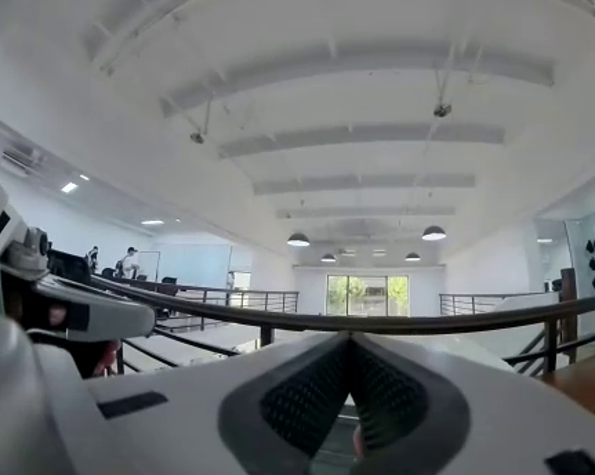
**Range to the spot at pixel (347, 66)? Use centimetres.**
Approx. 188.9 cm

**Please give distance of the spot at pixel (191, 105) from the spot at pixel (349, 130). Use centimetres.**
Approx. 252.4 cm

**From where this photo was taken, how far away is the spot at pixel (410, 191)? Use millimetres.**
Approx. 4192 mm

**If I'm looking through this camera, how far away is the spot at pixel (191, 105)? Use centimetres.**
Approx. 280.8 cm

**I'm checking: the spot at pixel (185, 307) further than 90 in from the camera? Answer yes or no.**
No

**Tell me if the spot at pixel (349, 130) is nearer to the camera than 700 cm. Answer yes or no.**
Yes

